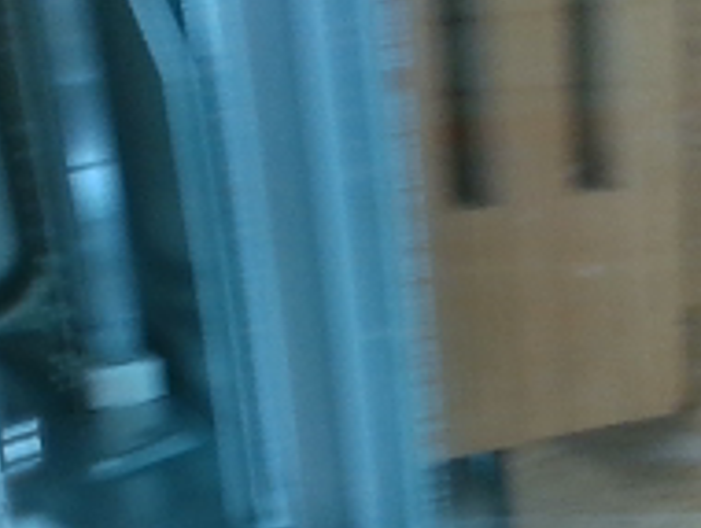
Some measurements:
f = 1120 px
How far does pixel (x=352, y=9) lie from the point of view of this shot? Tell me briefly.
Depth: 16.7 cm.
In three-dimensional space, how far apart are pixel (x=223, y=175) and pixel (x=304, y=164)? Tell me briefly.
About 1.4 cm apart.
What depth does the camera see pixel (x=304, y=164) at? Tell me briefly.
About 18.0 cm from the camera.
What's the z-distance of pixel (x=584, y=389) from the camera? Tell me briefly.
It's roughly 20.7 cm from the lens.
